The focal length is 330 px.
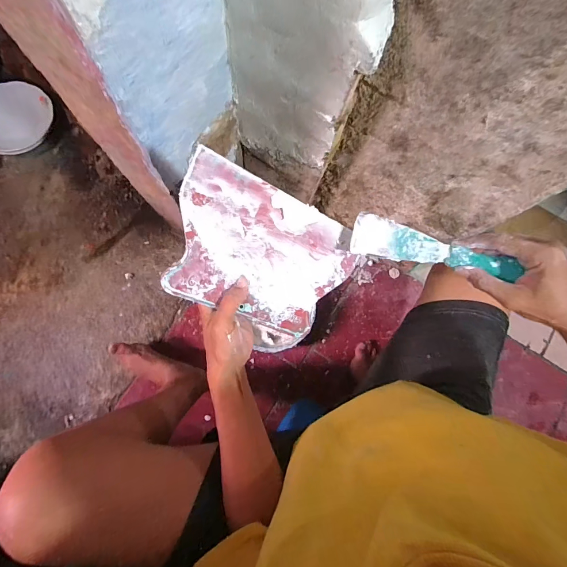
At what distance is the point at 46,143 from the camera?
87.0cm

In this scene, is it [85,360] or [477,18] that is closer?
[477,18]

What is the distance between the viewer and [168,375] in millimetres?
653

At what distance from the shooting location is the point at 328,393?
0.775 metres

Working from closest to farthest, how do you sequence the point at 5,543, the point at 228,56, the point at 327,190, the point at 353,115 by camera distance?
1. the point at 5,543
2. the point at 228,56
3. the point at 353,115
4. the point at 327,190

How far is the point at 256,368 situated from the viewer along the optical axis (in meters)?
0.763

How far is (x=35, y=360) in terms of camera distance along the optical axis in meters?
0.728

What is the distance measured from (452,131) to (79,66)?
1.385ft

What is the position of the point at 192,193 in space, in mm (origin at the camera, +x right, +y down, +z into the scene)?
(-86, -86, 315)

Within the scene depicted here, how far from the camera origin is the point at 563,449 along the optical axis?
27.0 centimetres

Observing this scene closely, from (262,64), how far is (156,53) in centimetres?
14.6

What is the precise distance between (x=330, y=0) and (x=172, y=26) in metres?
0.154

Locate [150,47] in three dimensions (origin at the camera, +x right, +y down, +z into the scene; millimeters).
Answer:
(-127, -227, 318)

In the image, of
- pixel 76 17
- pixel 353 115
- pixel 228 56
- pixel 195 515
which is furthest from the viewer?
pixel 353 115

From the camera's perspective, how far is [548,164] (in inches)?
15.21

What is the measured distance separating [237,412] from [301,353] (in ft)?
1.407

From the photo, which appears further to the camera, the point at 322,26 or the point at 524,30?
the point at 322,26

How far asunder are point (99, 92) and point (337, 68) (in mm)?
256

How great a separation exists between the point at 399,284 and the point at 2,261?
38.34 inches

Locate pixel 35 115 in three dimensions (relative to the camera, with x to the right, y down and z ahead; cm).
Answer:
(-63.5, -43.0, 84.7)

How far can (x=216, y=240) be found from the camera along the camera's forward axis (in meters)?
0.335

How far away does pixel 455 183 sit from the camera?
495 mm

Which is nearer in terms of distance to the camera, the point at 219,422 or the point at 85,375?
the point at 219,422
